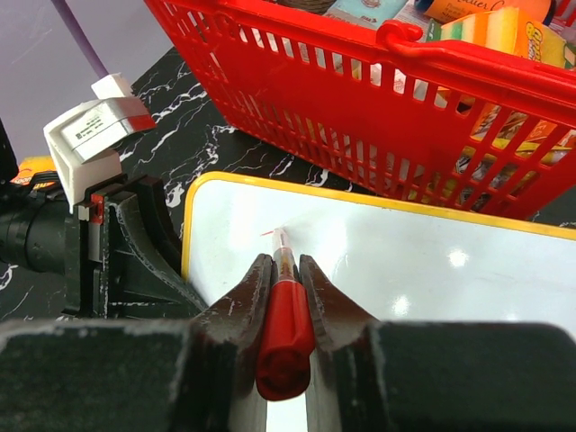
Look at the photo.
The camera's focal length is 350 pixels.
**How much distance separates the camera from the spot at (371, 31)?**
Depth: 22 cm.

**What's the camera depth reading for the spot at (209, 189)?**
Its depth is about 27 cm.

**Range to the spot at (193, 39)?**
Estimated at 36 cm.

